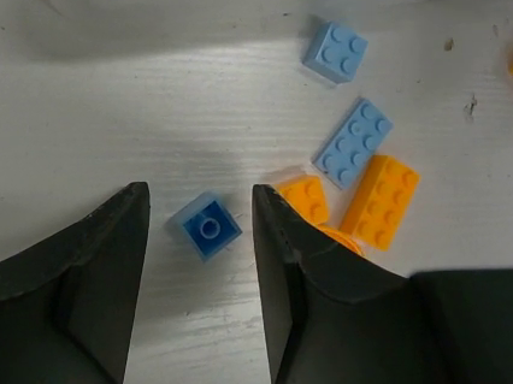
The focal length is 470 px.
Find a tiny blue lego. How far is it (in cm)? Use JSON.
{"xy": [210, 225], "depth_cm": 15.1}
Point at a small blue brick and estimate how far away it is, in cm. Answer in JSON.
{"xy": [337, 48], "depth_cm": 16.4}
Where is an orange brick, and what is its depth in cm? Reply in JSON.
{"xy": [388, 184], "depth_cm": 16.9}
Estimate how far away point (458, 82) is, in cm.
18.7
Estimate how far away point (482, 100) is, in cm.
19.0
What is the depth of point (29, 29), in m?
0.143
